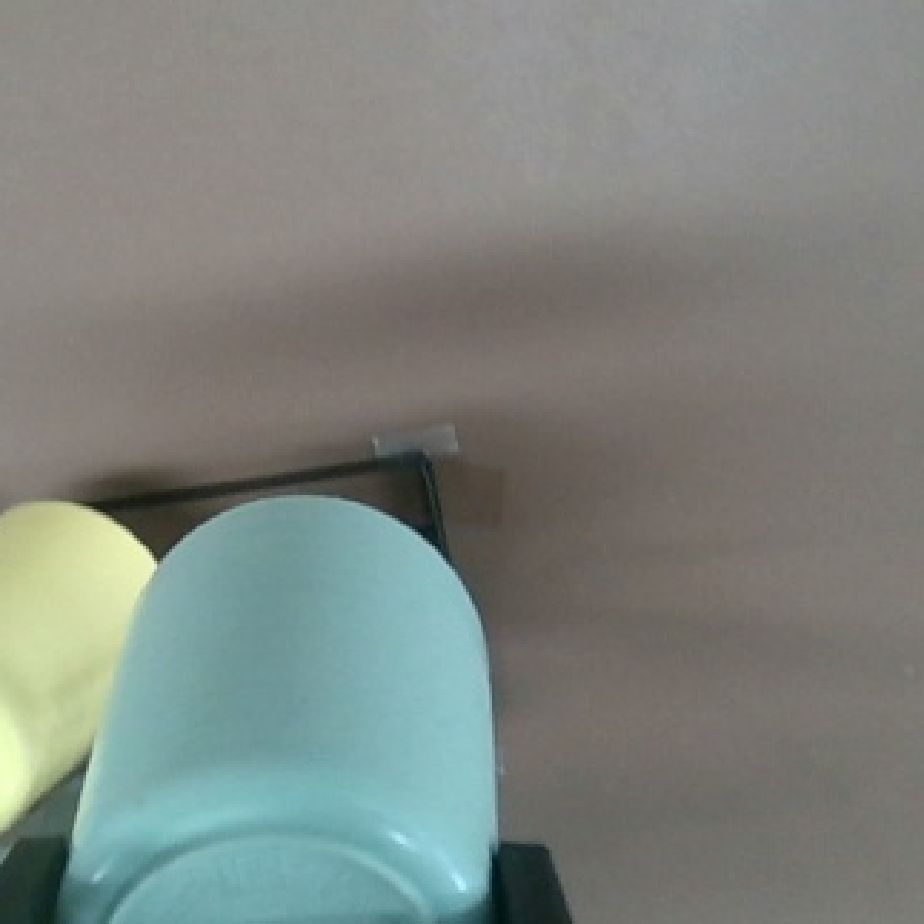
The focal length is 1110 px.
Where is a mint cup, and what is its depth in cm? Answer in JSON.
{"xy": [290, 805], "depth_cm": 13.4}
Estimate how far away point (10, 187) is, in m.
0.40
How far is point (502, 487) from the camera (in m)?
0.40
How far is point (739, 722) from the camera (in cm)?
41.5
